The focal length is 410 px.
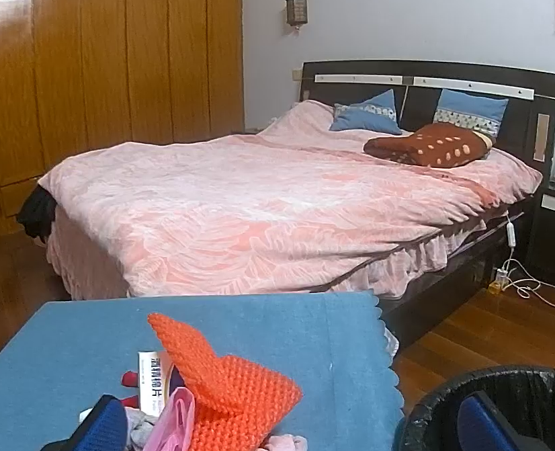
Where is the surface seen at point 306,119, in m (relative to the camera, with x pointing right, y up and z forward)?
(0.183, 0.704, 2.661)

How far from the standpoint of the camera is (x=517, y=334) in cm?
132.2

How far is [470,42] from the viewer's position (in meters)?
2.074

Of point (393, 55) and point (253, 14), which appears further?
point (253, 14)

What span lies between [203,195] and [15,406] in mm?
800

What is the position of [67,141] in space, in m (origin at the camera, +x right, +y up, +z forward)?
(-1.611, 0.687, 2.848)

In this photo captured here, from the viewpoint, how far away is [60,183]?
1519 mm

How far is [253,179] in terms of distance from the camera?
1427 mm

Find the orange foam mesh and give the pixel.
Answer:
[226, 398]

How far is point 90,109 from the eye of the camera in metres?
2.905

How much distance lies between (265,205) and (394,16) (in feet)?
6.812

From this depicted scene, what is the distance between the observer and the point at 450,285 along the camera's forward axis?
136.8 centimetres

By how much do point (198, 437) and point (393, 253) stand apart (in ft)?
3.036

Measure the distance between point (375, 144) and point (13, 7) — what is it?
107.48 inches

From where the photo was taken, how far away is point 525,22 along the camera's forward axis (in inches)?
69.92

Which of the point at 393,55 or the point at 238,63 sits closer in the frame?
the point at 393,55

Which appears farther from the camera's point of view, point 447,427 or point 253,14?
point 253,14

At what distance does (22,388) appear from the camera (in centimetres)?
45.1
